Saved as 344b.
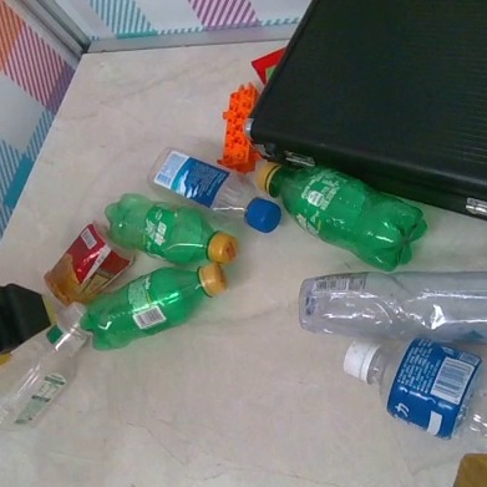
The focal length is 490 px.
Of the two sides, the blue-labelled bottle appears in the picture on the right.
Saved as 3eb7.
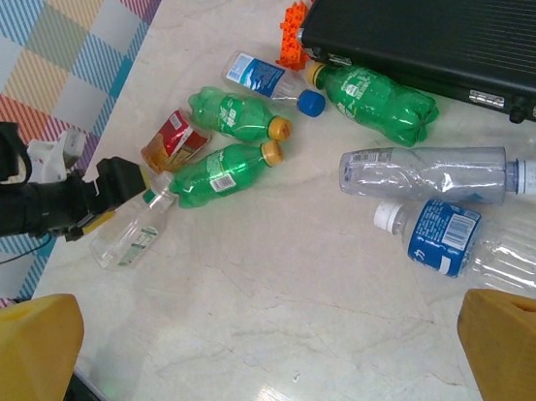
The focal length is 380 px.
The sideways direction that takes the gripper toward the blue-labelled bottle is right.
